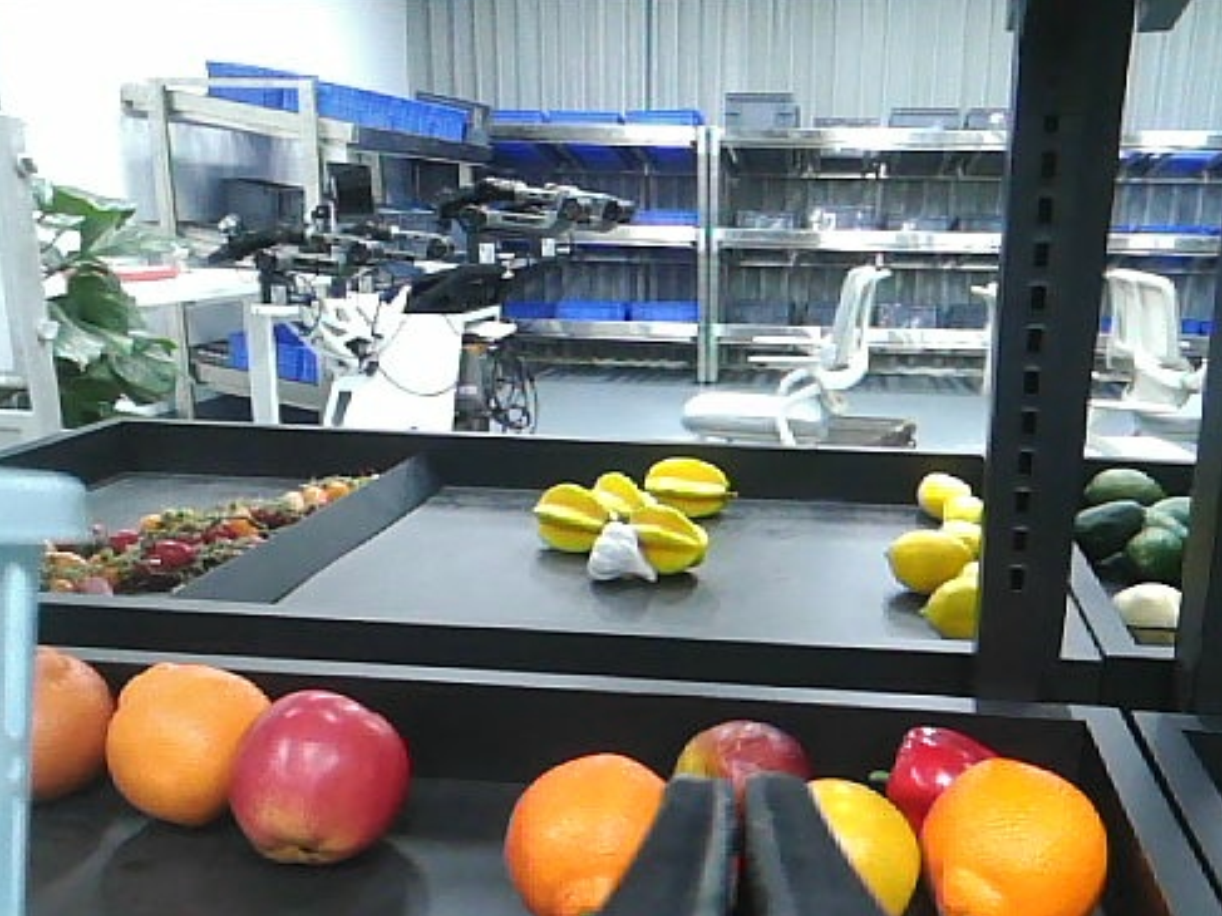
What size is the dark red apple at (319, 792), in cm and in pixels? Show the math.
Physical size ≈ 9.4 cm
Opposite edges: (319, 691), (319, 862)
Size in pixels = 862 - 691 = 171 px
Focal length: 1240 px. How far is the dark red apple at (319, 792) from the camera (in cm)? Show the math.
Distance from the camera = focal length * physical size / size in pixels = 1240 * 9.4 / 171 = 68.2 cm
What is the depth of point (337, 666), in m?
0.818
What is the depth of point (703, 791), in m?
0.115
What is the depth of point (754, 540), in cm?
138.2
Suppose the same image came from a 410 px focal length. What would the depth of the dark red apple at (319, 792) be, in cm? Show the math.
Distance from the camera = focal length * physical size / size in pixels = 410 * 9.4 / 171 = 22.5 cm
